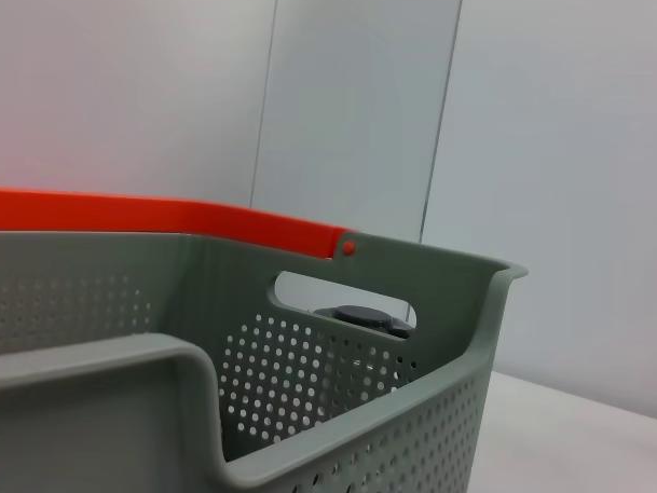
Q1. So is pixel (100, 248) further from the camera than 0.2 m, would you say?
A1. Yes

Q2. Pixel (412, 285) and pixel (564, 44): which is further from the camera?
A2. Pixel (564, 44)

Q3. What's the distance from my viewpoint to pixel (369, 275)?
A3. 0.421 m

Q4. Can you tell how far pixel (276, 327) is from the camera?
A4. 0.453 m

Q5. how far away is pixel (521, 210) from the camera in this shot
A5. 0.834 m

